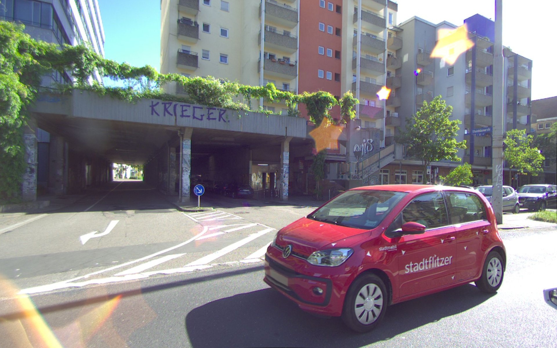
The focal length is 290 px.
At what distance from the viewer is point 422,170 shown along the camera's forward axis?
95.2 ft

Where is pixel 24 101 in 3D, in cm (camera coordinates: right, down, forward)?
(-1315, -371, 1466)

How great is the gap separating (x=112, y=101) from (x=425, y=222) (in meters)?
17.9

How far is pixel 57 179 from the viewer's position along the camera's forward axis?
22181 mm

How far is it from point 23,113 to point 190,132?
970 centimetres

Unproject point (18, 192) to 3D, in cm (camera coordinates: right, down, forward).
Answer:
(-1322, 78, 1438)

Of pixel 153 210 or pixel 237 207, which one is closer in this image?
pixel 153 210

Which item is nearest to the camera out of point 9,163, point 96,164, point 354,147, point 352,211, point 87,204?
point 352,211

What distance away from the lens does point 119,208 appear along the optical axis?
50.4 feet

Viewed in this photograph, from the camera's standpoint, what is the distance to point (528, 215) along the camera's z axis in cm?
1328

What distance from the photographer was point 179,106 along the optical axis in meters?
18.2

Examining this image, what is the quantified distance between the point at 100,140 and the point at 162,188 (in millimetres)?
8601

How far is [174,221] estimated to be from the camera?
10806 millimetres

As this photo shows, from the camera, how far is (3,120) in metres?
13.5

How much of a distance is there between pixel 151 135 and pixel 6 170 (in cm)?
1154

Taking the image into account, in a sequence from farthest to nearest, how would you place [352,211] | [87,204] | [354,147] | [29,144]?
1. [354,147]
2. [87,204]
3. [29,144]
4. [352,211]

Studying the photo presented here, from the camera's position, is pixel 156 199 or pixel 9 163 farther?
pixel 156 199

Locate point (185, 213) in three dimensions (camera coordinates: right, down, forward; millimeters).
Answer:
(-4388, 1677, 13229)

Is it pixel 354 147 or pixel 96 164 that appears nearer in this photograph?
pixel 354 147

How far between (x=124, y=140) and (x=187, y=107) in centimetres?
1428

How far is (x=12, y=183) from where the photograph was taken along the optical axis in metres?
14.0

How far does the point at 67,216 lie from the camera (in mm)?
11906

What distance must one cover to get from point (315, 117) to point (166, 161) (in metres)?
13.9
